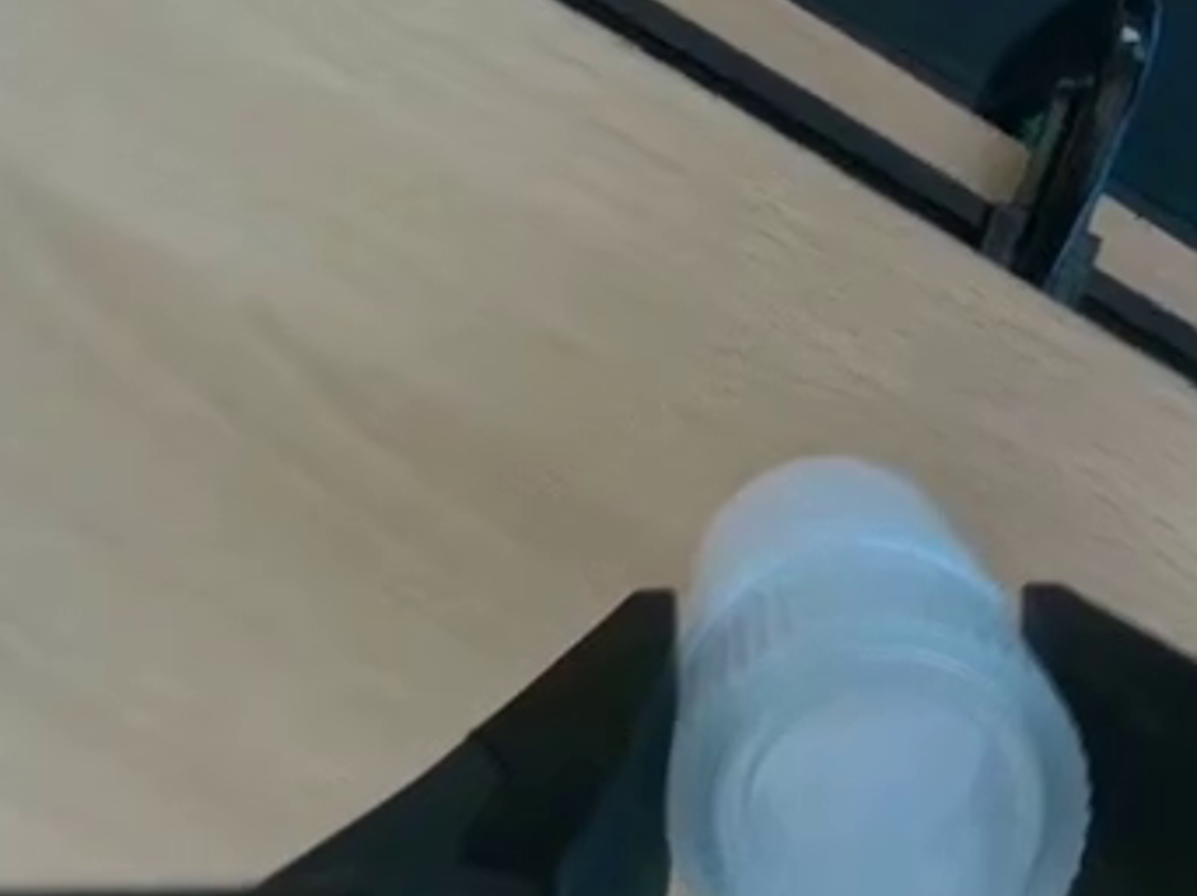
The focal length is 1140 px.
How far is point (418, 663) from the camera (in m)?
0.137
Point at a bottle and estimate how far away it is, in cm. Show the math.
Location: (873, 757)
Opposite edges: (677, 729), (1072, 729)
Apparent size = 1072 - 677 = 395 px
Physical size ~ 2.9 cm
Distance = focal length * physical size / apparent size = 1140 * 2.9 / 395 = 8.4 cm
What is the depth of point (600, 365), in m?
0.130
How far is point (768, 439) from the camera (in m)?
0.131
